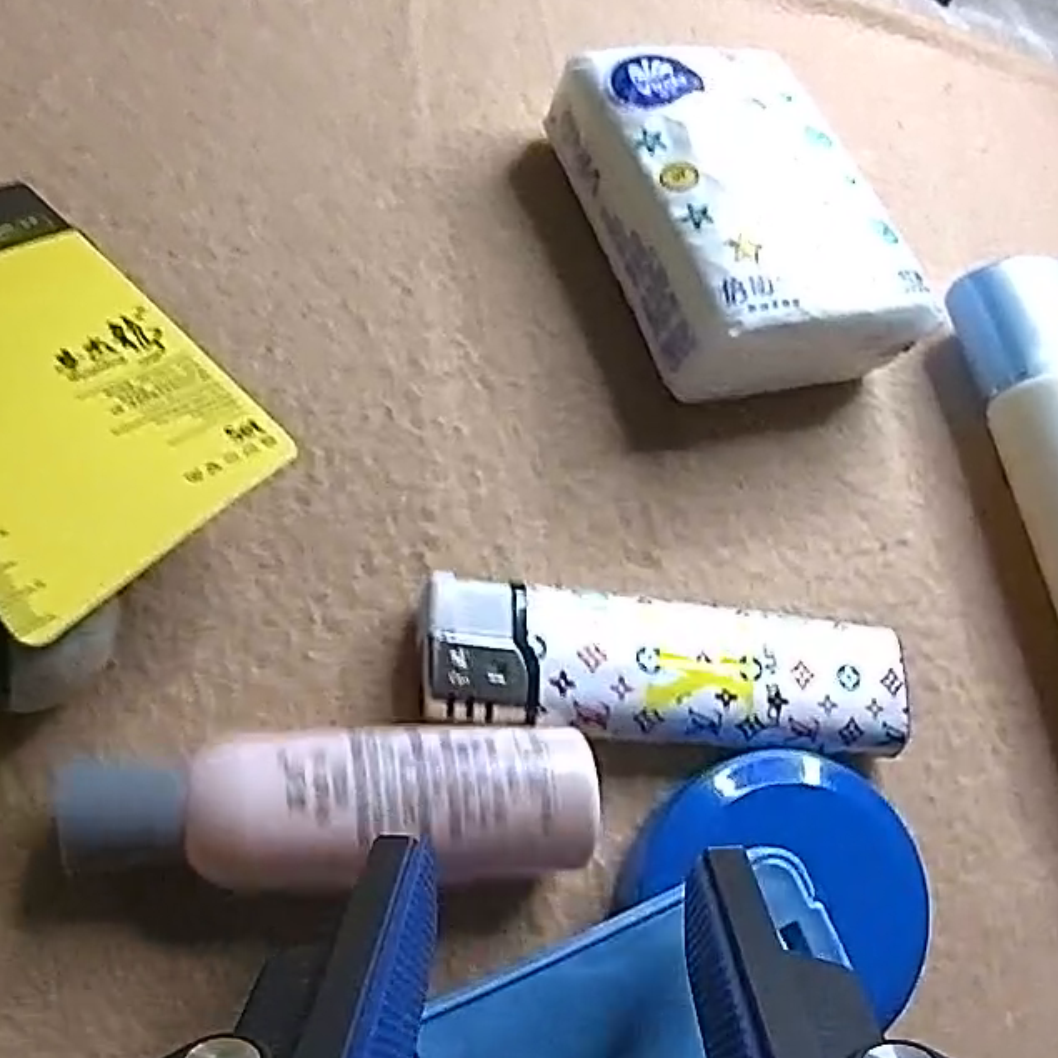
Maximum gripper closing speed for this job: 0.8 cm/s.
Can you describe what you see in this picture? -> I see my gripper's jaws above a brown surface holding a tissue pack, a patterned lighter, a pink bottle, a yellow package, some blue plastic items and another pale bottle at the edge.
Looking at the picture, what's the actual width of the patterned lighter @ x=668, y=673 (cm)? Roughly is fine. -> It measures about 2 cm.
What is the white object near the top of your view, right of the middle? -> It is a small pack of tissues with stars printed on it.
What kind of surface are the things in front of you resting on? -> A brown, cardboard-like surface
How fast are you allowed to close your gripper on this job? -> At most 0.8 cm/s
